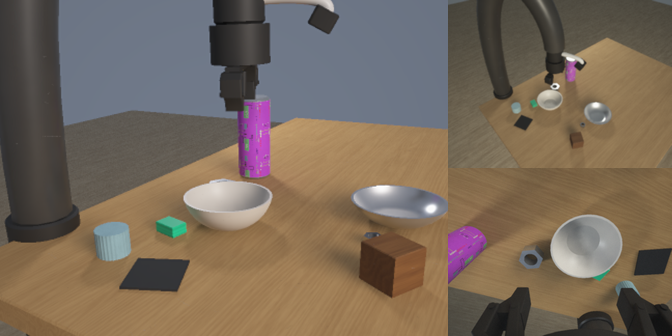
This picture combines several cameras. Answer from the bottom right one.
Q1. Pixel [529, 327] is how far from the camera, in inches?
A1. 70.6 inches.

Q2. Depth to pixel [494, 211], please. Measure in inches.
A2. 9.1 inches.

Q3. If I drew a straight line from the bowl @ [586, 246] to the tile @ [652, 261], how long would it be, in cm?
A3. 13.4 centimetres.

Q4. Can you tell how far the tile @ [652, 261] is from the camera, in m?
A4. 0.270 metres.

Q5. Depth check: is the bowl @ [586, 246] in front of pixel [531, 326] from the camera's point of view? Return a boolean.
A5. True

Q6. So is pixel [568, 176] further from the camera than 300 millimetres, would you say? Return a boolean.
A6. False

